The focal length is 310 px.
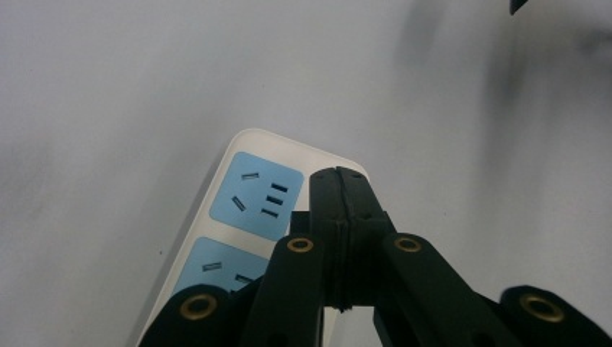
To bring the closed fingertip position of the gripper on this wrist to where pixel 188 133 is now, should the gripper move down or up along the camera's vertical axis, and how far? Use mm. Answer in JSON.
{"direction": "up", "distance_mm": 31}

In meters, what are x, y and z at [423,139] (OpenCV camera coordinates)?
(0.074, -0.021, 0.196)

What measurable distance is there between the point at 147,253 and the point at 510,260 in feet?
0.643

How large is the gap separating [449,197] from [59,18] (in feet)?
0.876

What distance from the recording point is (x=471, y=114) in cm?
20.6

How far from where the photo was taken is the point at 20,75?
18.3 centimetres

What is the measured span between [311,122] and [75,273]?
0.146 metres

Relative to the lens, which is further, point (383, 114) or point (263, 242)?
point (383, 114)

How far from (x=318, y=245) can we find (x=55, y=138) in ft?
0.587

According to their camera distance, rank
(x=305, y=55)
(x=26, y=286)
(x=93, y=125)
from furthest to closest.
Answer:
(x=305, y=55) → (x=93, y=125) → (x=26, y=286)

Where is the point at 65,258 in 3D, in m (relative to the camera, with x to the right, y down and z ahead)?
(-0.118, 0.041, 0.153)

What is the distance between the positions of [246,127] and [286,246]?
129 millimetres

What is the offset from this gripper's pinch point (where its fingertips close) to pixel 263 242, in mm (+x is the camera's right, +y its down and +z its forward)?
(-28, 22, 22)

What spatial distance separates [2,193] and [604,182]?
13.76 inches

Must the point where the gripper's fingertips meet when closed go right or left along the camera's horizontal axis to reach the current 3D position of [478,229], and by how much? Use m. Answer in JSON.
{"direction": "right", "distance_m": 0.090}

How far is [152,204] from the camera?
0.543 feet

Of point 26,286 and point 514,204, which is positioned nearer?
point 26,286

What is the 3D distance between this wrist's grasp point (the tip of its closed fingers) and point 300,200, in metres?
0.033

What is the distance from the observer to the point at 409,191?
0.183 meters

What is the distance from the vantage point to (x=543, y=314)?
2.08 inches

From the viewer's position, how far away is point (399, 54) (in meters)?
0.217

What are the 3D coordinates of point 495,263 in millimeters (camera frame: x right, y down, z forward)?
(106, 50, 174)

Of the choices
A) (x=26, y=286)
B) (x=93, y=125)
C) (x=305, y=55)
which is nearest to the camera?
(x=26, y=286)

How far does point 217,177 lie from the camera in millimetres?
144

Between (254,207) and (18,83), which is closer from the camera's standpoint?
(254,207)

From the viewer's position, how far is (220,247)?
133 mm

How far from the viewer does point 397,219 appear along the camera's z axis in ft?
0.579
